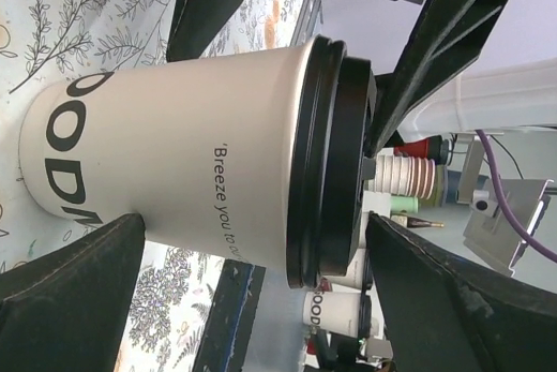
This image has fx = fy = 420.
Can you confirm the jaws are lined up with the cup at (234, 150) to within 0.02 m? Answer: no
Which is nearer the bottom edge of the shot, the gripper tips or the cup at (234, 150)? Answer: the gripper tips
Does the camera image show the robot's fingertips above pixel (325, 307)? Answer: yes
